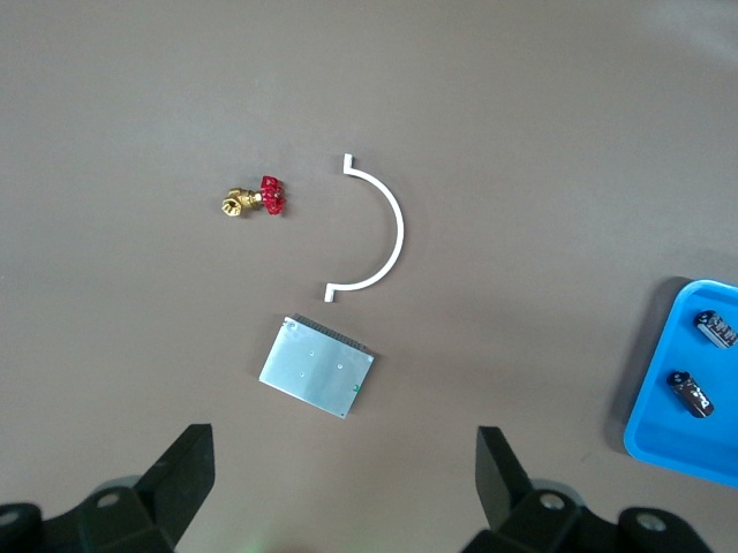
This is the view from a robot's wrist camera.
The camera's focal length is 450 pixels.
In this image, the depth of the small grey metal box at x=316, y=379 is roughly 60.3cm.
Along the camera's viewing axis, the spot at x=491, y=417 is 64.1cm out.
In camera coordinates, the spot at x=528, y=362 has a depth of 62.8cm.
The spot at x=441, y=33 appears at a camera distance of 57.4cm.
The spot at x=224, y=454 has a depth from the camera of 66.1cm.
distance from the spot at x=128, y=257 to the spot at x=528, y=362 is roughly 58.3cm
